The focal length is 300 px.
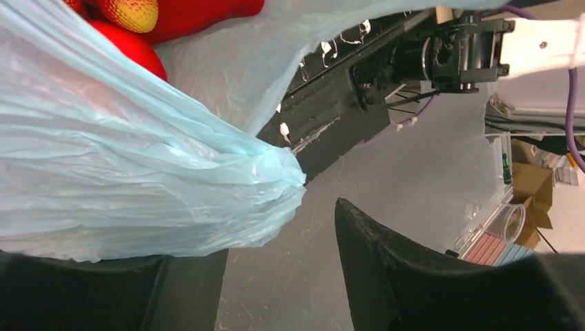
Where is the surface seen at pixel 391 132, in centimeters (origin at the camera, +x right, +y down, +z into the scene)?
(17.2, -5.9, 49.2)

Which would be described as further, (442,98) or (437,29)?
(442,98)

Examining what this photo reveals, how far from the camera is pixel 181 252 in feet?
0.269

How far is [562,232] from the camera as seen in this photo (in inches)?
91.60

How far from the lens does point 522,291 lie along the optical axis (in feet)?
0.118

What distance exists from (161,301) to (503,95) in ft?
2.602

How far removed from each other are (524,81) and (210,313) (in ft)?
2.445

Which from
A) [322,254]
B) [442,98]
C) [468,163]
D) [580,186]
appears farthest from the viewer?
[580,186]

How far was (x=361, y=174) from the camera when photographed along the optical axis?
0.472 m

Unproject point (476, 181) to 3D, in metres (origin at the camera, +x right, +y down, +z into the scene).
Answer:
(0.441, 0.031, 0.688)

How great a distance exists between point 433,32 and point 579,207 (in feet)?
9.923

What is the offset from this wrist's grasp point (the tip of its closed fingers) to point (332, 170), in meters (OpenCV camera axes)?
(0.068, -0.014, 0.287)

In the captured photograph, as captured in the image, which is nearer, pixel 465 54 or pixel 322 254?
pixel 465 54

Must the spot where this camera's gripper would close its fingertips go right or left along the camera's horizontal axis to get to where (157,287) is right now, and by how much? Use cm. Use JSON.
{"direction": "left", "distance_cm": 2.6}

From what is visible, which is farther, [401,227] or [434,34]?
[401,227]

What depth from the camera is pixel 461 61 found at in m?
0.342

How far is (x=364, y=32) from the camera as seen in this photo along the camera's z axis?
418 millimetres

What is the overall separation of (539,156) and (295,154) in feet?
9.356

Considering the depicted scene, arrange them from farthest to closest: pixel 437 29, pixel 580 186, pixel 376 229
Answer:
pixel 580 186 > pixel 437 29 > pixel 376 229

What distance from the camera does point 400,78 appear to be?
0.444 m

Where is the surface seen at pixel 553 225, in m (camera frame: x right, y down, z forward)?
(2.152, 0.464, 2.377)

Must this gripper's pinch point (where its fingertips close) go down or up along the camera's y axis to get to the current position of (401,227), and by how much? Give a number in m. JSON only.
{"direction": "down", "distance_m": 0.094}

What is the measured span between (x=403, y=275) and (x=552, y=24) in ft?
1.276

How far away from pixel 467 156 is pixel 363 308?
0.661 m

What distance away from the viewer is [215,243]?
0.103m

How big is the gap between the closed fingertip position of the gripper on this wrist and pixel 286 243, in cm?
28.3

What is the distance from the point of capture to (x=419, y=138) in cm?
53.6
